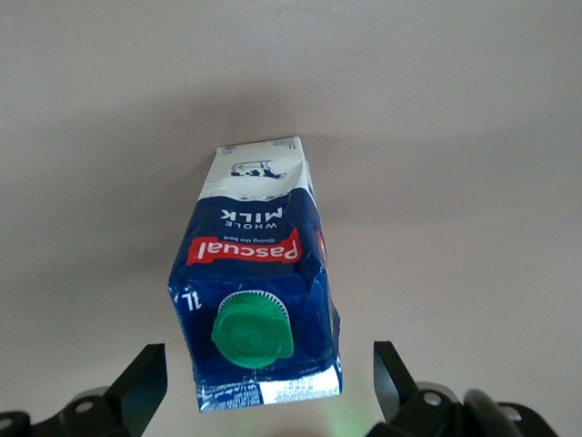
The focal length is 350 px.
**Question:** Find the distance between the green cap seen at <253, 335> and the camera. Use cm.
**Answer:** Maybe 14.6 cm.

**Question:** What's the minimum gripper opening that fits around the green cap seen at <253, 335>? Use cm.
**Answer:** About 3.4 cm.

